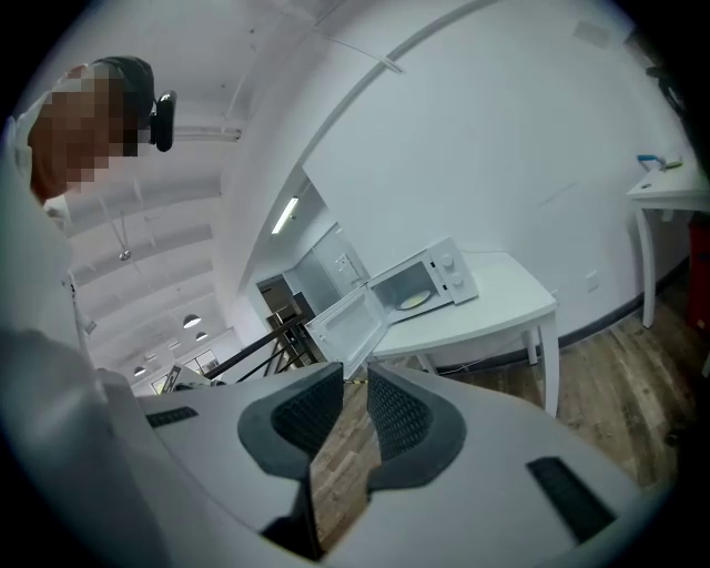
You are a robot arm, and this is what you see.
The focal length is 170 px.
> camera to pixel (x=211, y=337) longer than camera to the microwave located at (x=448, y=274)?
yes
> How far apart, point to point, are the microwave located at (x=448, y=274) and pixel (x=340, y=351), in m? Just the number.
0.500
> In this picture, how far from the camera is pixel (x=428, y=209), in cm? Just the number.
90.3
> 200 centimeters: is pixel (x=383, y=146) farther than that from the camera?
no
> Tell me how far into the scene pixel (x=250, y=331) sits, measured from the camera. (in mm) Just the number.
4824
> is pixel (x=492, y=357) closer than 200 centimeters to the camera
yes
